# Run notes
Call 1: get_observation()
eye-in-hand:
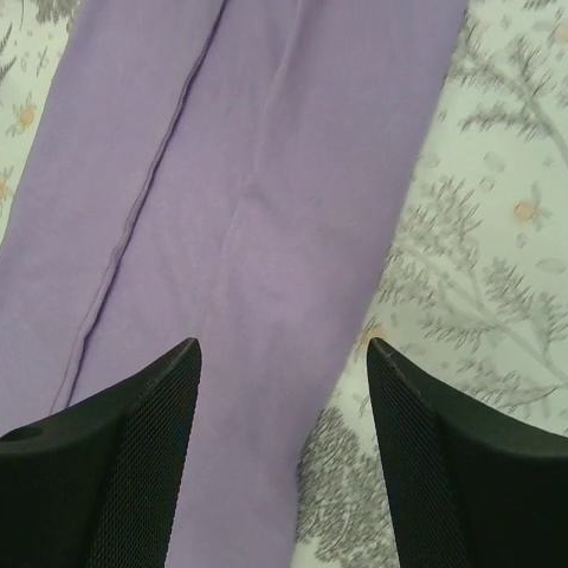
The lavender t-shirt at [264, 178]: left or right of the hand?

Left

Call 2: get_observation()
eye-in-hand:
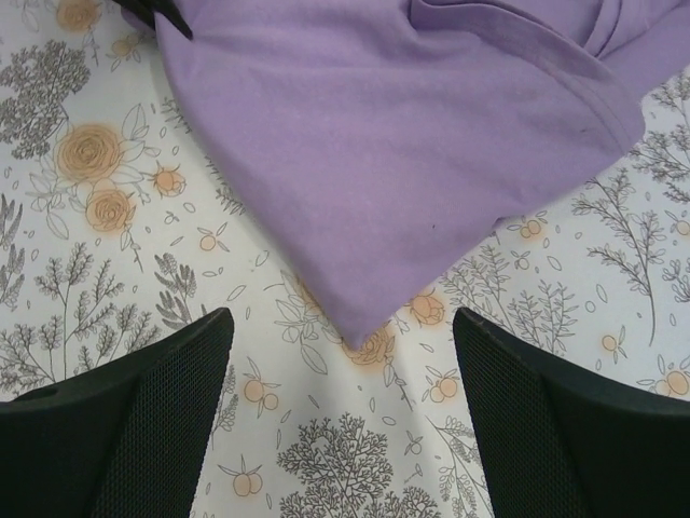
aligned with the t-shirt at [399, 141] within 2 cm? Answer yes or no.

No

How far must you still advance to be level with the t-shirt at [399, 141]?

13.8 cm

